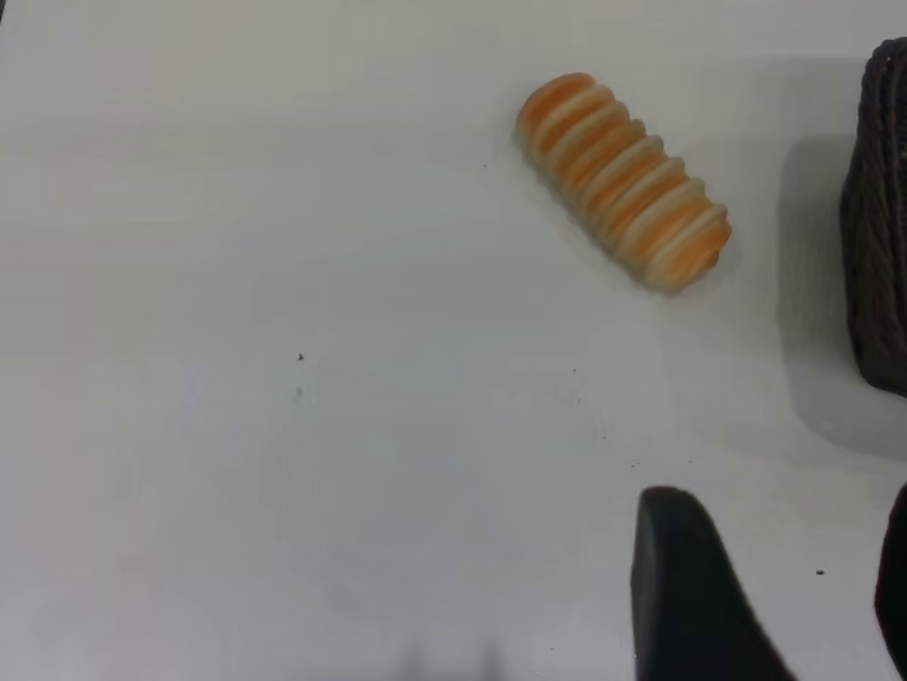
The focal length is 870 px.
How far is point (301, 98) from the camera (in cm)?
54.5
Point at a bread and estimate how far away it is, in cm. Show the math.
Position in the image: (646, 212)
Edges: (535, 92), (706, 269)
Span in the image = √((706 - 535)² + (269 - 92)²) = 246 px
Physical span ≈ 14.3 cm
Depth = focal length · physical span / span in the image = 870 · 14.3 / 246 = 50.6 cm
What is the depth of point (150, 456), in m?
0.46
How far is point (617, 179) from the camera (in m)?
0.48
